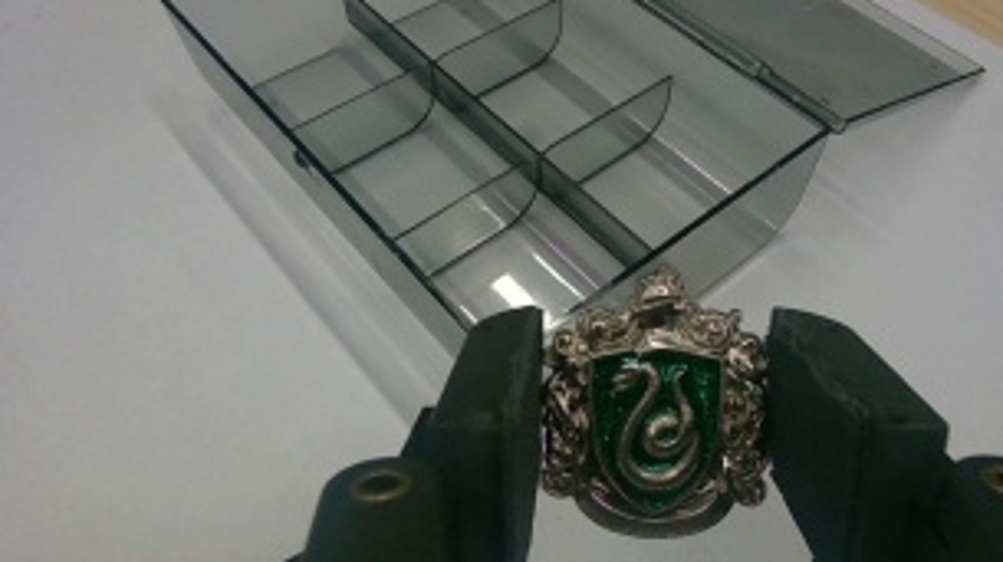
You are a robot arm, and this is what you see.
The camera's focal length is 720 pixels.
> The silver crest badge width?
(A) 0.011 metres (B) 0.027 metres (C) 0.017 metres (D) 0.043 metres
B
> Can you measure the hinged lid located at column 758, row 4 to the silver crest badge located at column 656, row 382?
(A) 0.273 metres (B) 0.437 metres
A
